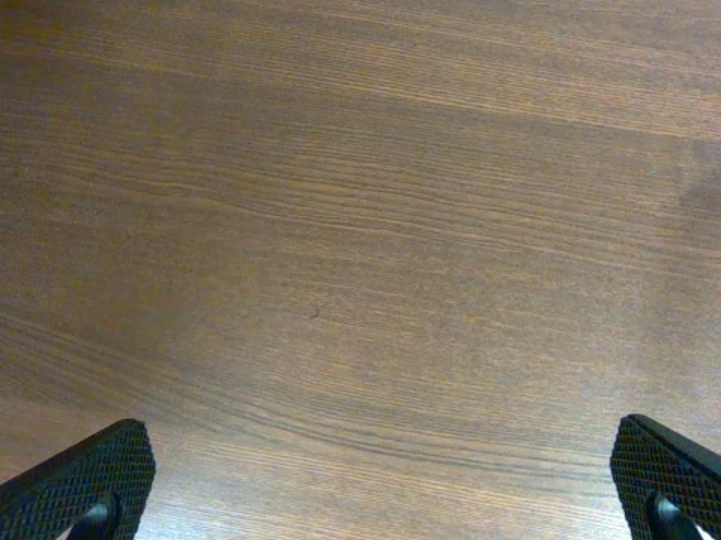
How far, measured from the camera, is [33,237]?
40.8 cm

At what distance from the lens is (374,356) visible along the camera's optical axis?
1.205 feet

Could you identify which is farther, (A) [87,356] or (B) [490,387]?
(A) [87,356]

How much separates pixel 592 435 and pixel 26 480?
35.9cm

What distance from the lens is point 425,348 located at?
0.363 meters

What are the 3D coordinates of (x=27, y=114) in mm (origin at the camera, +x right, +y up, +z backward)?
(-277, 130, -417)

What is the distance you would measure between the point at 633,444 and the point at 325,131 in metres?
0.339

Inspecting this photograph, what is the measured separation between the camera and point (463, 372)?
358 mm

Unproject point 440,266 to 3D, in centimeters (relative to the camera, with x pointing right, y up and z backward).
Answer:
(6.1, 0.3, -36.6)

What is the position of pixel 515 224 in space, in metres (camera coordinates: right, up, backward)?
(0.117, 0.034, -0.361)

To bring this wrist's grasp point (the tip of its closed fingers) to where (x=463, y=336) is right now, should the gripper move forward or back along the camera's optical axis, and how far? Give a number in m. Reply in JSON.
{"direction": "forward", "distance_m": 0.265}

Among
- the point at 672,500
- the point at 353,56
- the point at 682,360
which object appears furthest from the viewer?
the point at 353,56

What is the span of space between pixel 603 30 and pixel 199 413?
1.406 ft

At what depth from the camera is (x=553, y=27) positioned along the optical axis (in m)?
0.369

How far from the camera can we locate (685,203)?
347 millimetres

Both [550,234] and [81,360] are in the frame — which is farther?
[81,360]

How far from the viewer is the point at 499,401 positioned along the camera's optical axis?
1.160 feet

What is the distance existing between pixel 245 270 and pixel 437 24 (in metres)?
0.245

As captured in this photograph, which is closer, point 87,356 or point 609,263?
point 609,263

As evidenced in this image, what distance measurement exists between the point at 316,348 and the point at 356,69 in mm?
221

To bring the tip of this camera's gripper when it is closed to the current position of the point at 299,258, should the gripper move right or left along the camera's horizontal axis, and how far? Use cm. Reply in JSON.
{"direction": "left", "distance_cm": 5.0}

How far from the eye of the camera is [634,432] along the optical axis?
0.283ft

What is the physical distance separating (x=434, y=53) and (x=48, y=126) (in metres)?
0.322

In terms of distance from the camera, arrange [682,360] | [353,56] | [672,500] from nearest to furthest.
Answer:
1. [672,500]
2. [682,360]
3. [353,56]

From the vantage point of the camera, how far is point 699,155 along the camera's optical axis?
0.348 m

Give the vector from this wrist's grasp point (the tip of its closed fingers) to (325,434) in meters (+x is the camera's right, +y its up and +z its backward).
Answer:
(-0.030, -0.090, -0.273)

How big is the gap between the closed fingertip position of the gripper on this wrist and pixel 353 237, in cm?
28.7
